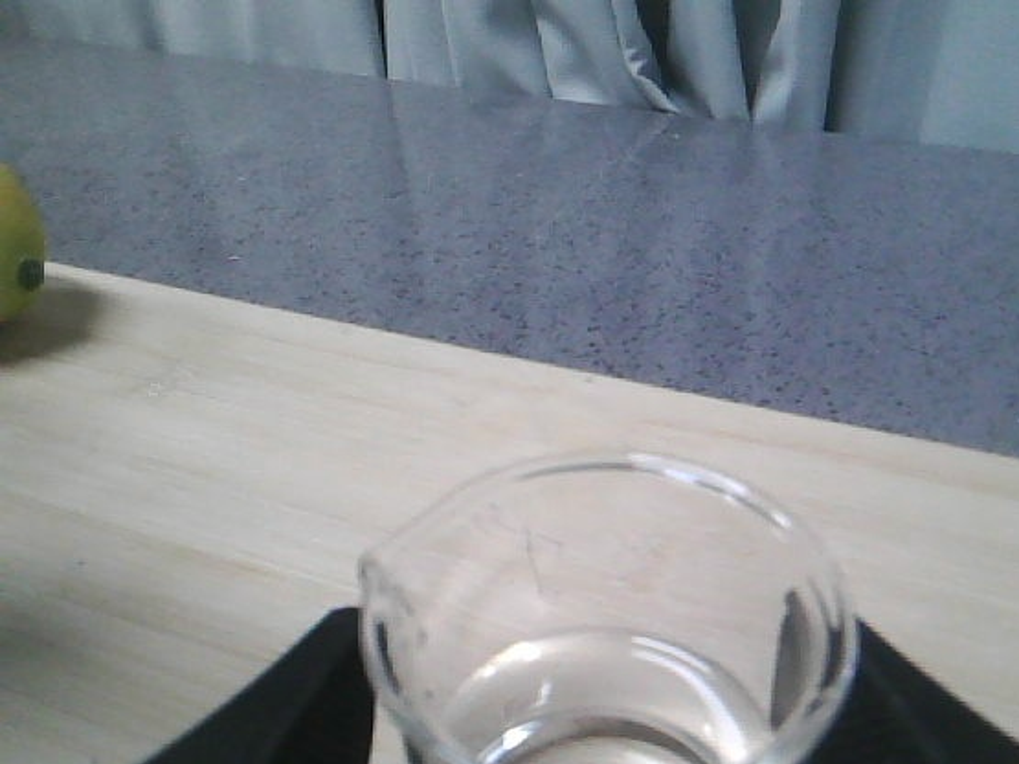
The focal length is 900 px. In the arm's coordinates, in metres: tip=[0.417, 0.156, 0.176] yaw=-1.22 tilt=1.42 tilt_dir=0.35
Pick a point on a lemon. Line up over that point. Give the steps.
Lemon: pixel (22, 234)
Where the gripper would land: (599, 665)
Error right in the image ~ -0.150 m
Error up in the image ~ 0.153 m
Image right, in the arm's axes = (cos(yaw), sin(yaw)) = (cos(-1.22), sin(-1.22)) = (0.344, -0.939)
Image up, in the arm's axes = (-sin(yaw), cos(yaw)) = (0.939, 0.344)
Move = error right * image right + error up * image up = -0.150 * (0.344, -0.939) + 0.153 * (0.939, 0.344) = (0.092, 0.193) m
New position = tip + move = (0.417, 0.156) + (0.092, 0.193) = (0.509, 0.349) m
Length of the move = sqrt(0.092**2 + 0.193**2) = 0.214 m
Already lined up (within 0.02 m)? 0.214 >= 0.02, so no
